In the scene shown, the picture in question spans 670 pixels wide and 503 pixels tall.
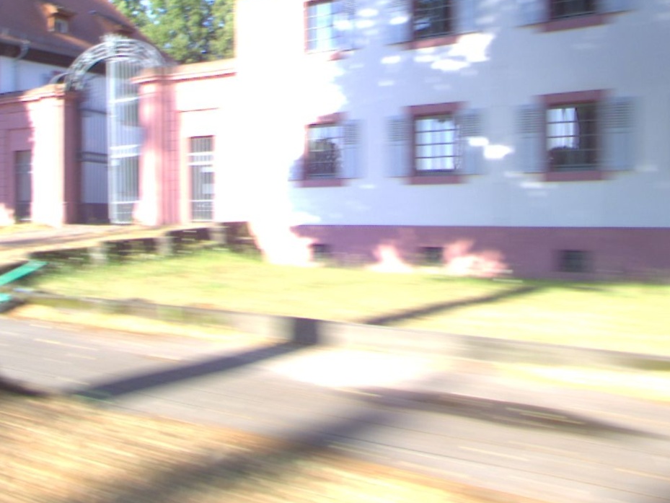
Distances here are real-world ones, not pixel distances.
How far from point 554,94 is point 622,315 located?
698cm

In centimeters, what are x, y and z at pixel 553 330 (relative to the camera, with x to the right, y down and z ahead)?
(231, 79, 759)

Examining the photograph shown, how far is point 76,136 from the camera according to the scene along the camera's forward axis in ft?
76.7

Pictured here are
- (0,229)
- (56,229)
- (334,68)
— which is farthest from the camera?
(0,229)

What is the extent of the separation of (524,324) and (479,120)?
26.7ft

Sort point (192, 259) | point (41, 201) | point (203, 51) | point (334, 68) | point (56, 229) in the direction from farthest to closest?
point (203, 51) > point (41, 201) > point (56, 229) > point (334, 68) > point (192, 259)

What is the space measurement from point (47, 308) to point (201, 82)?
39.3 feet

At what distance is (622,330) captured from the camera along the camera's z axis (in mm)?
7594

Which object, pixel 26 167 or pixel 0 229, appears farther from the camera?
pixel 26 167

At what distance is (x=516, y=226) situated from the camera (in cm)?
1501

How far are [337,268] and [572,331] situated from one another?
7.05 m

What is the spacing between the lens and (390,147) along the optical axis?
16332 millimetres

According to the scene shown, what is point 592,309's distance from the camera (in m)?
9.11

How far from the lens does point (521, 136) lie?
1476 centimetres

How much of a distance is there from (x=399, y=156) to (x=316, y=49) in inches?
151

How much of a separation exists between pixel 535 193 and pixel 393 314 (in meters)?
7.38

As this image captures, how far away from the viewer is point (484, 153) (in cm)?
1526

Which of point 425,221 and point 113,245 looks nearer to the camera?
point 113,245

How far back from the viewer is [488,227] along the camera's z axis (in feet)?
50.1

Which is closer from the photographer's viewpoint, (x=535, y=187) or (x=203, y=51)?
(x=535, y=187)

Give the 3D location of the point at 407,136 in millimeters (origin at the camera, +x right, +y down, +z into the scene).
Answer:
(1670, -2542, 16139)

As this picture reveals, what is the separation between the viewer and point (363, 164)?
16.8 metres

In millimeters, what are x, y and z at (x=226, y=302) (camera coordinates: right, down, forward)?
(-1418, 629, 9312)
